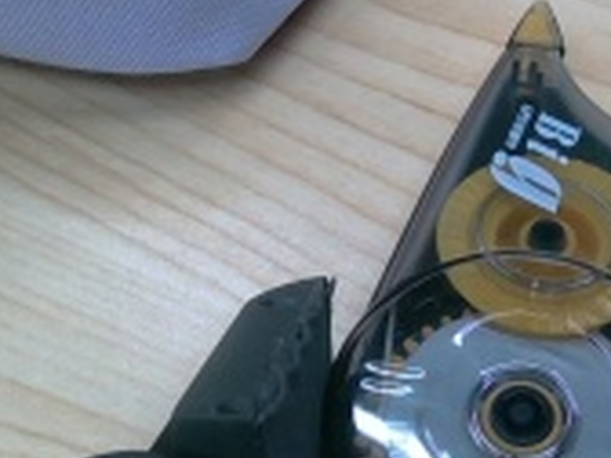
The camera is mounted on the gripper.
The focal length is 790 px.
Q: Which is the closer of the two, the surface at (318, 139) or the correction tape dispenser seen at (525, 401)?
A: The correction tape dispenser seen at (525, 401).
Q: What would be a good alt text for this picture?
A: Close-up of a see-through correction tape dispenser on a light wooden surface, with a dark gripper-like part beside it and a bluish-grey fabric-like object at the top left.
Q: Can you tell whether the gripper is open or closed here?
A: No, only one dark finger-like part shows at the bottom edge, so it's not clear whether the gripper is open or closed.
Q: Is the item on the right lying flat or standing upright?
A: It appears to be lying flat on the wooden surface.
